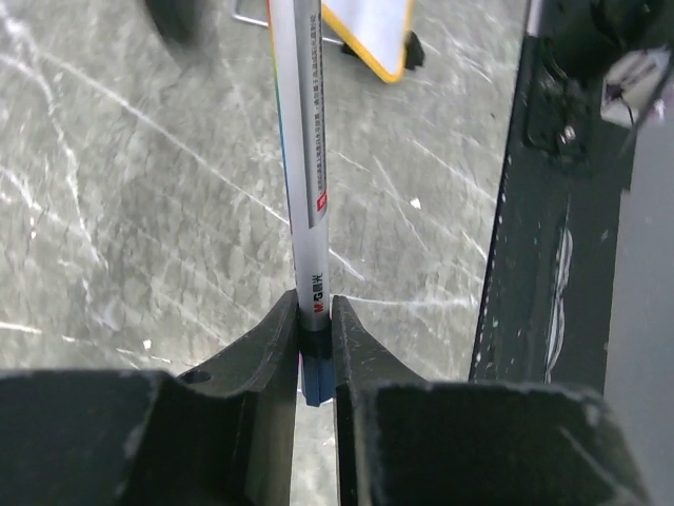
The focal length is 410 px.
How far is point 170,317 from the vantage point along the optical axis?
31.6cm

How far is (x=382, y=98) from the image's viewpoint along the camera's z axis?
369mm

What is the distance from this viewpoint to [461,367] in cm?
33.9

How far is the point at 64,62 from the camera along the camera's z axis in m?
0.337

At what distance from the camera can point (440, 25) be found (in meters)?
0.390

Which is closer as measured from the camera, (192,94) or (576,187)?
(192,94)

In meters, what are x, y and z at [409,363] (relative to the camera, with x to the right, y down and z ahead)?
(0.060, 0.087, 0.334)

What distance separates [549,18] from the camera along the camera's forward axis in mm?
400

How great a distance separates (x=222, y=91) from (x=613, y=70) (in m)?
0.380

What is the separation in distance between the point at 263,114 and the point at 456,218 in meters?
0.189

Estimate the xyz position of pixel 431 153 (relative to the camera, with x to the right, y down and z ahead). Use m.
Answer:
(0.085, -0.091, 0.367)

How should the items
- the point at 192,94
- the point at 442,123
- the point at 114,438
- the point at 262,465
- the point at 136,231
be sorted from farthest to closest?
the point at 442,123 > the point at 192,94 > the point at 136,231 > the point at 262,465 > the point at 114,438

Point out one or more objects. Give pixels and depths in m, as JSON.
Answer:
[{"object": "silver marker", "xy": [303, 159], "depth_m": 0.096}]

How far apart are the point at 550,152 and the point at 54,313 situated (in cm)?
43.8

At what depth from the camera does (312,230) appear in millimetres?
109

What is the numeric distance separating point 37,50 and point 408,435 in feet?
1.421

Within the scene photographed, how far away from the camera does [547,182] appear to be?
375 millimetres
